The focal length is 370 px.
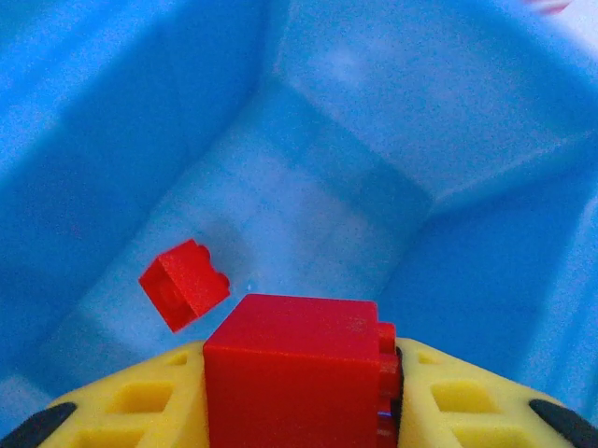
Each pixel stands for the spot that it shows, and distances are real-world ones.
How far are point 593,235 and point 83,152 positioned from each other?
154 millimetres

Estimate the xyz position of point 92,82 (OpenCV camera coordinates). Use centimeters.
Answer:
(-5.1, -3.6, 9.1)

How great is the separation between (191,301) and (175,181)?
68 mm

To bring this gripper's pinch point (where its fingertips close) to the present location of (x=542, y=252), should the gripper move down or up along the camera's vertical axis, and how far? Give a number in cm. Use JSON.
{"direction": "up", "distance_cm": 2.6}

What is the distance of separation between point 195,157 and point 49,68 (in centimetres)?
10.4

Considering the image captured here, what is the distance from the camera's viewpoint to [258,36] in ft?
0.551

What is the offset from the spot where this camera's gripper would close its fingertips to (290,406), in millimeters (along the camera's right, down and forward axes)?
(-2, -1, -24)

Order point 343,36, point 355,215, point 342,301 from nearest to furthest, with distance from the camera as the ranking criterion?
point 342,301 < point 343,36 < point 355,215

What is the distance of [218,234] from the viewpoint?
19.4 cm

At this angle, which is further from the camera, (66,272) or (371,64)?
(371,64)

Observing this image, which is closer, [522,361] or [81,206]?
[522,361]

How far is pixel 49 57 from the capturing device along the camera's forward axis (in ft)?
0.287

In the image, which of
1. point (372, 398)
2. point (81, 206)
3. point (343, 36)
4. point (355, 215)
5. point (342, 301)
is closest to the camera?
point (372, 398)

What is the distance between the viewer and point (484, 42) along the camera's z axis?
0.419ft

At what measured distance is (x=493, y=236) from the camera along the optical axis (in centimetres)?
14.6

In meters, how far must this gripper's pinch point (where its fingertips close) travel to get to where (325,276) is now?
0.111

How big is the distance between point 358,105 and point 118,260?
146 mm

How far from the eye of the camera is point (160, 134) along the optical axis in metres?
0.141

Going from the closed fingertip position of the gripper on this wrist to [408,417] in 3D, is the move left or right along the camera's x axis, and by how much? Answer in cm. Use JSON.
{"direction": "right", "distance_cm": 1.8}

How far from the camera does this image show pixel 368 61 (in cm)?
16.9

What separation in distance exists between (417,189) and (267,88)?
104 millimetres

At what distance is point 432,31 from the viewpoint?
0.137m

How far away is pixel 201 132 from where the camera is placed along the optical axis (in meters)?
0.176

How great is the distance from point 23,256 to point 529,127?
0.183m

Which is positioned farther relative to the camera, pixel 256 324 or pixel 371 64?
pixel 371 64

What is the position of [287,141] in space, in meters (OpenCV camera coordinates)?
(-0.004, -0.048, 0.210)

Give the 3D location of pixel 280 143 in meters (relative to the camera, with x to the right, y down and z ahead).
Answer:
(-0.008, -0.047, 0.209)
